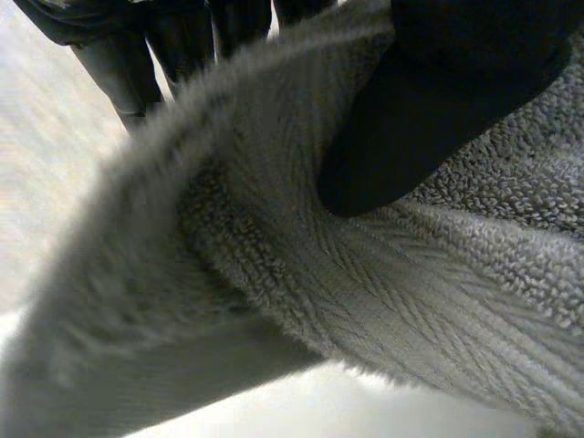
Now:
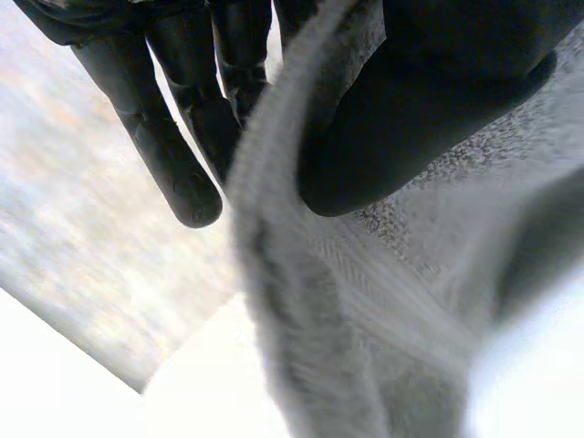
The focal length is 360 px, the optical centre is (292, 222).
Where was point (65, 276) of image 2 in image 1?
out of view
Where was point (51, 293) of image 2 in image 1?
out of view
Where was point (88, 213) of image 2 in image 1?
out of view
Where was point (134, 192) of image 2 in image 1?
out of view
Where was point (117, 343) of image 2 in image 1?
out of view
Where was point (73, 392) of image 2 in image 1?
out of view
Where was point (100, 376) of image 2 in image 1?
out of view
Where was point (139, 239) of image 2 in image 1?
out of view
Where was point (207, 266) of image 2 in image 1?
[32, 244]
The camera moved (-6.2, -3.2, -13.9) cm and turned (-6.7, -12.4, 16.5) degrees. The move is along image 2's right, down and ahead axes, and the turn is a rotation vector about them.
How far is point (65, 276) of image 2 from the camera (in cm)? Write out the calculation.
Same point in image 1: out of view, so can't triangulate
Depth ≈ 61.4 cm
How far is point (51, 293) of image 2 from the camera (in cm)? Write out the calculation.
Same point in image 1: out of view, so can't triangulate
Depth ≈ 61.1 cm
